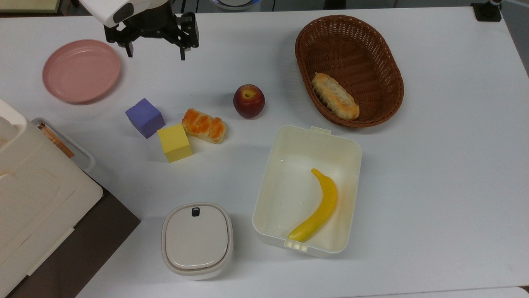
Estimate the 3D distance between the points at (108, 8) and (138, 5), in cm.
4.1
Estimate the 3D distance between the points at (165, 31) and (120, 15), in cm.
11.7
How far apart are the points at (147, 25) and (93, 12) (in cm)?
9.1
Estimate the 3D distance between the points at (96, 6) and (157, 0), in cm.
8.0
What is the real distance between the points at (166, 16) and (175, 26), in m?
0.038
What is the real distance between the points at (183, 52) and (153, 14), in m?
0.131
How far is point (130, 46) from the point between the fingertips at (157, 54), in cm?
4.8
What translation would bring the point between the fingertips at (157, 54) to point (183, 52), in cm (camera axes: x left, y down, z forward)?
-5.3, 0.2, -1.8
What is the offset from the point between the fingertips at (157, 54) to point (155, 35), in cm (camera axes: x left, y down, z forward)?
-1.6, -1.4, -6.7
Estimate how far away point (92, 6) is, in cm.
47.2
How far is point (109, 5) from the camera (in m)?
0.470
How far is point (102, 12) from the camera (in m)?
0.470
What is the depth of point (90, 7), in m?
0.473
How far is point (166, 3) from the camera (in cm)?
54.0
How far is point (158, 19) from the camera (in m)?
0.548
